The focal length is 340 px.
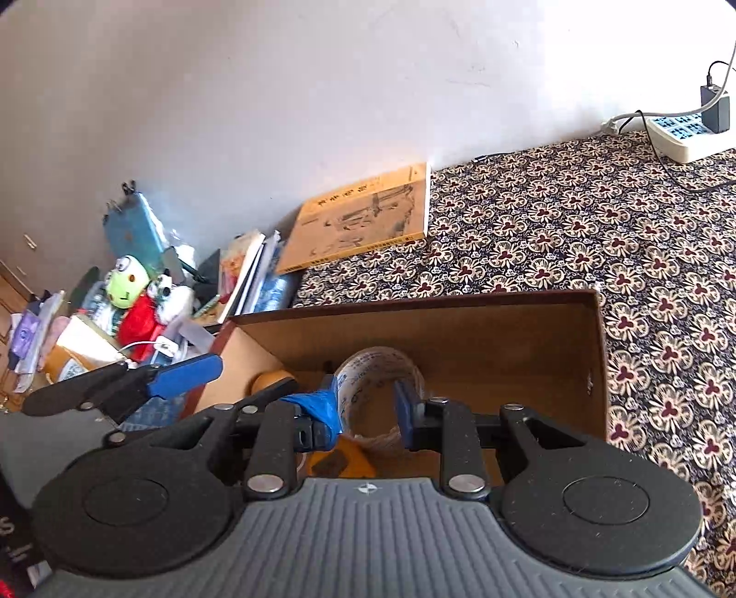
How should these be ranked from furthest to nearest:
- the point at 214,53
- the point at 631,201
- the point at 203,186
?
the point at 203,186, the point at 214,53, the point at 631,201

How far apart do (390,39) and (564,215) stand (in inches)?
12.77

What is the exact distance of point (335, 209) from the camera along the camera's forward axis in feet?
1.790

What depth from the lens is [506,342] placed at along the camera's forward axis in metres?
0.226

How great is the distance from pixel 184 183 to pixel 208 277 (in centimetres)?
21.6

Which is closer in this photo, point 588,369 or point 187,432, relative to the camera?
point 187,432

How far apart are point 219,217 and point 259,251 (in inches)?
6.67

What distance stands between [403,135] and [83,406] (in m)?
0.520

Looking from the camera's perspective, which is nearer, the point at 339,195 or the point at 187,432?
the point at 187,432

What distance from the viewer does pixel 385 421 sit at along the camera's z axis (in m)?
0.288

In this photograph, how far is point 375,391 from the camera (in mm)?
309

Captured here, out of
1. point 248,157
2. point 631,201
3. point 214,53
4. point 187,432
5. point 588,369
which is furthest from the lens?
point 248,157

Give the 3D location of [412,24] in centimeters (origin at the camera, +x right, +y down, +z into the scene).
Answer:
(5.9, -36.8, 34.5)

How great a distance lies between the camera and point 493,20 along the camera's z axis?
0.315 meters

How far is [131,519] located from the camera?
3.8 centimetres

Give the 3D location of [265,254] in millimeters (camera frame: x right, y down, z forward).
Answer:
(-187, -84, 604)

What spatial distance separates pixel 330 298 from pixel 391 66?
13.29 inches

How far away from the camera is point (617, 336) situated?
9.23 inches

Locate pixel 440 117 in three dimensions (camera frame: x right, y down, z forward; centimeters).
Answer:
(10.8, -27.3, 45.2)

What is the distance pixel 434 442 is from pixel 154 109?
70.5cm

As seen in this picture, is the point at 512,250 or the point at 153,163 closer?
the point at 512,250

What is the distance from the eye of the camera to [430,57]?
1.251 ft

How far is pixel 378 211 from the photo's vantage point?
487mm
